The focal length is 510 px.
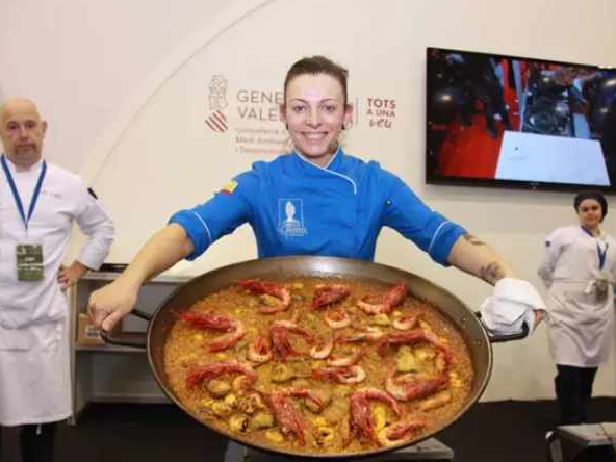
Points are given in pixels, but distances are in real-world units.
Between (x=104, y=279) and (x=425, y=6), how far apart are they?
10.7ft

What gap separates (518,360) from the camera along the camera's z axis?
422cm

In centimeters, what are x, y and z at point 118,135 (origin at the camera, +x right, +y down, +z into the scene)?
(-141, -71, 385)

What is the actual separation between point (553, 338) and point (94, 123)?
145 inches

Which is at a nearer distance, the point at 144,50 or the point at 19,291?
the point at 19,291

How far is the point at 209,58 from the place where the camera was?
3.93m

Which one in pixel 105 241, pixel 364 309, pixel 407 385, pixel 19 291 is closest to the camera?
pixel 407 385

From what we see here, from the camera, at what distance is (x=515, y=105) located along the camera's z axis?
13.7 feet

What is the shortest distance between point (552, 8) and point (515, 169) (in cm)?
144

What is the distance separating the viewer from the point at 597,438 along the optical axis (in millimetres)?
1536

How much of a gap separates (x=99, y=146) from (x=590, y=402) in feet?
14.5

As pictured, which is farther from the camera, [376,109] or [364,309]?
[376,109]

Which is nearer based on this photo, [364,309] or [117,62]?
[364,309]

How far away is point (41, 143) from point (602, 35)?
177 inches

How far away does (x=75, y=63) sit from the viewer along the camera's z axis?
386cm

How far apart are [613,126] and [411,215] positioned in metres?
3.73

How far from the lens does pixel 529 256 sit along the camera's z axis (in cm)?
429

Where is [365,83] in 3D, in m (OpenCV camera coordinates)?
(0.46, -1.17, 4.08)

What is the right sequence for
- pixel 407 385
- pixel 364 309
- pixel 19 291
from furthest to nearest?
pixel 19 291 > pixel 364 309 > pixel 407 385

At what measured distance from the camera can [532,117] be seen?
4.21 m

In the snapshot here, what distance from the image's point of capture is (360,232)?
1.50 m

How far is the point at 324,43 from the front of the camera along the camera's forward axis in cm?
405

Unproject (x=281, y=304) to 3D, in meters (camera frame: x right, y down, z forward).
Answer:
(-0.07, 0.19, 1.32)
